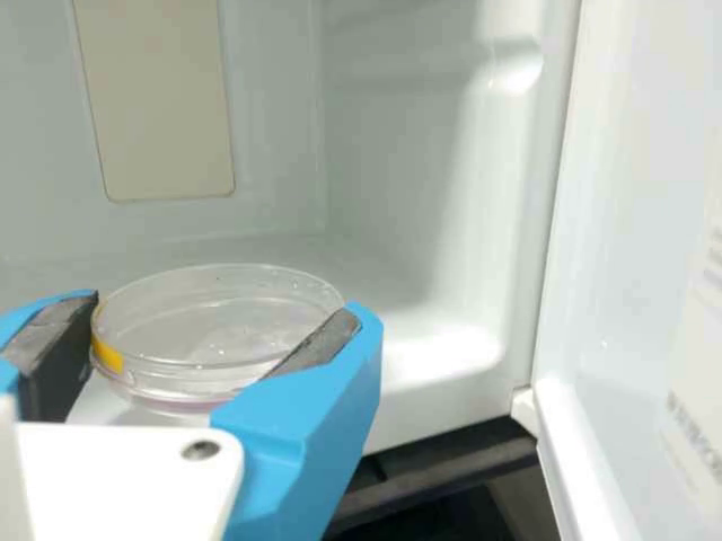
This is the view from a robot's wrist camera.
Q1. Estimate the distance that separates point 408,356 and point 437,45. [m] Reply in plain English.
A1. The real-world distance between point 408,356 and point 437,45 is approximately 0.163m.

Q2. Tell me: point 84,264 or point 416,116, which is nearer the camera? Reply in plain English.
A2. For point 84,264 versus point 416,116, closer to the camera is point 416,116.

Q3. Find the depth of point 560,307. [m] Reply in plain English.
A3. The camera sees point 560,307 at a depth of 0.234m.

